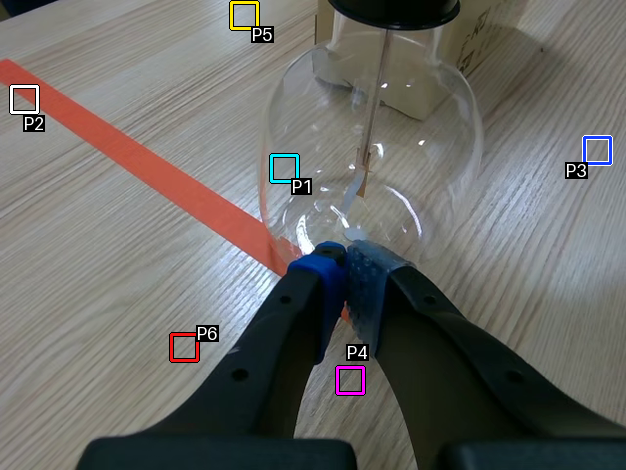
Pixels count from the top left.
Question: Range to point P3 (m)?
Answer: Around 0.250 m.

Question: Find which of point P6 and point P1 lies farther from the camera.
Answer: Point P1, it's more distant.

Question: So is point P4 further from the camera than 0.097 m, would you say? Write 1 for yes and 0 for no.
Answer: 1

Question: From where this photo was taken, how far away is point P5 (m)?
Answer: 0.343 m from the camera.

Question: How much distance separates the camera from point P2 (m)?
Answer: Looks like 0.269 m.

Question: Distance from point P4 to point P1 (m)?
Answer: Best guess: 0.125 m.

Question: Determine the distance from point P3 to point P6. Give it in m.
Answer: Best guess: 0.278 m.

